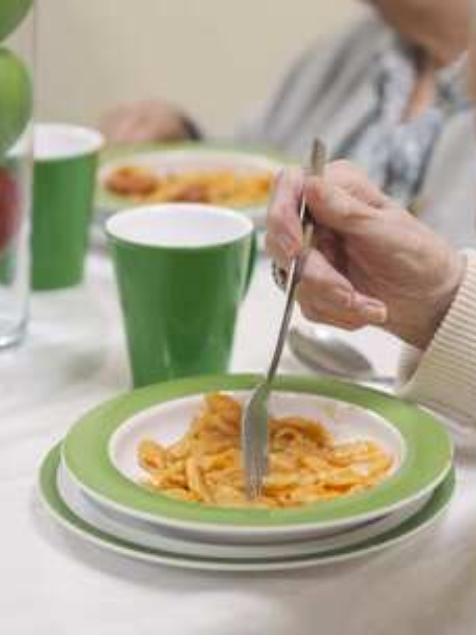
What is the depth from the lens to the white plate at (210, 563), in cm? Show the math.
Edge pixels: (37, 484), (446, 511)
Actual size across the view ≈ 23.7 cm
Apparent size = √((446 - 37)² + (511 - 484)²) = 410 px
Focal length ≈ 1540 px
Distance = focal length · actual size / apparent size = 1540 · 23.7 / 410 = 89.0 cm
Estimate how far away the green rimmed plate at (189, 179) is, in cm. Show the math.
Edge pixels: (98, 171), (274, 179)
Actual size across the view ≈ 18.7 cm
Apparent size = √((274 - 98)² + (179 - 171)²) = 176 px
Distance = focal length · actual size / apparent size = 1540 · 18.7 / 176 = 163.6 cm
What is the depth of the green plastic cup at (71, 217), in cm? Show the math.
Edge pixels: (69, 124), (62, 289)
Actual size across the view ≈ 14.0 cm
Apparent size = √((69 - 62)² + (289 - 124)²) = 165 px
Distance = focal length · actual size / apparent size = 1540 · 14.0 / 165 = 130.7 cm
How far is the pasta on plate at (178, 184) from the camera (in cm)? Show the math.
Edge pixels: (104, 181), (271, 190)
Actual size across the view ≈ 16.5 cm
Apparent size = √((271 - 104)² + (190 - 181)²) = 167 px
Distance = focal length · actual size / apparent size = 1540 · 16.5 / 167 = 152.2 cm
